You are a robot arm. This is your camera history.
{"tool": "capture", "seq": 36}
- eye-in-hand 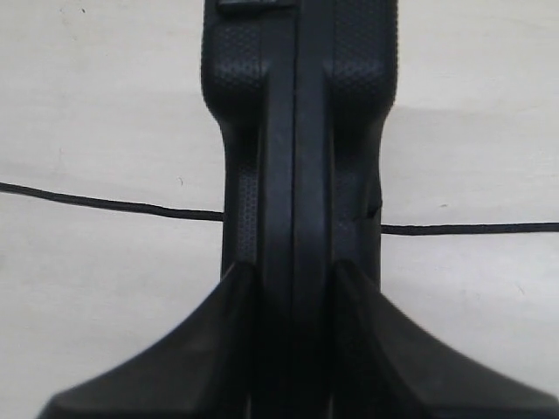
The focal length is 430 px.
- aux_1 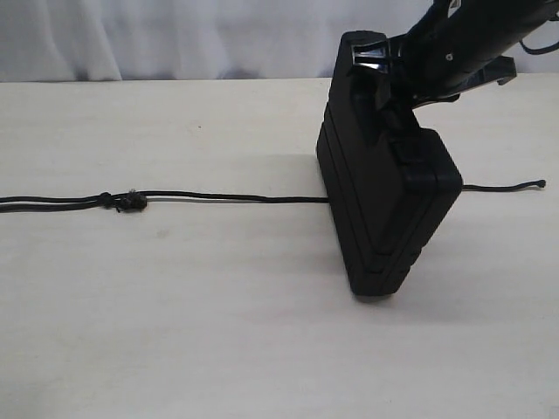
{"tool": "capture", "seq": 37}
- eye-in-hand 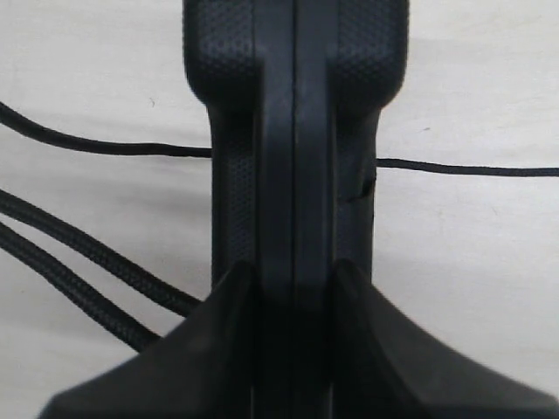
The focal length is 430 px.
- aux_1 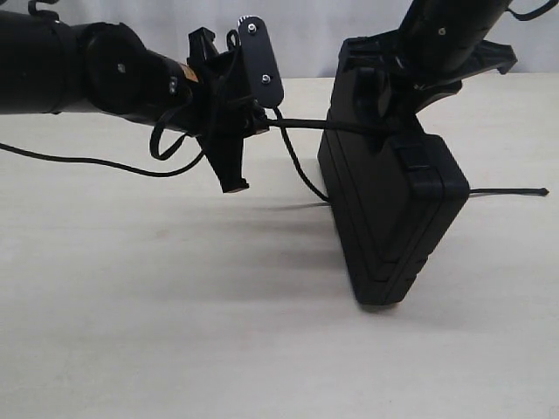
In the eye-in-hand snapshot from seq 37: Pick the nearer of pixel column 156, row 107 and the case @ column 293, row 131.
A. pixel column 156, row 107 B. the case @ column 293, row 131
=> B
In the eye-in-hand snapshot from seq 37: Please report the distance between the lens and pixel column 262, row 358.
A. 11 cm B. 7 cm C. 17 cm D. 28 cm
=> A
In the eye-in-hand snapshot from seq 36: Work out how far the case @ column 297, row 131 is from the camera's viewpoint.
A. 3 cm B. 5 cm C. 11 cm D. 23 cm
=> C
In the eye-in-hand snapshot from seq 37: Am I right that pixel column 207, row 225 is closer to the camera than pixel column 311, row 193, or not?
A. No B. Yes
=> A
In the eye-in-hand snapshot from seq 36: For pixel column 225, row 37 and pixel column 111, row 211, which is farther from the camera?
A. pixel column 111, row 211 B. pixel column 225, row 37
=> A
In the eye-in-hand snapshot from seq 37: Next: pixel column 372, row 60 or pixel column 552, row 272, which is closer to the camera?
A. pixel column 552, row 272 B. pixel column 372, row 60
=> B
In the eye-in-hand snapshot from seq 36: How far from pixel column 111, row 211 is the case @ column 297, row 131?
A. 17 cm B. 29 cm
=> B
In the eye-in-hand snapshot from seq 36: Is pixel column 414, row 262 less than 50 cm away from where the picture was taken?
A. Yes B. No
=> A
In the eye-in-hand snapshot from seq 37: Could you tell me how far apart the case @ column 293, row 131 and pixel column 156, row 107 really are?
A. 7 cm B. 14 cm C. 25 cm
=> C
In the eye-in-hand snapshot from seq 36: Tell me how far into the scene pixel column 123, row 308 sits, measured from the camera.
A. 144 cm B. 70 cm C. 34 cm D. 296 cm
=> C
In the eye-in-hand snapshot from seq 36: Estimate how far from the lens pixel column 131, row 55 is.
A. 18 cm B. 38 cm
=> B
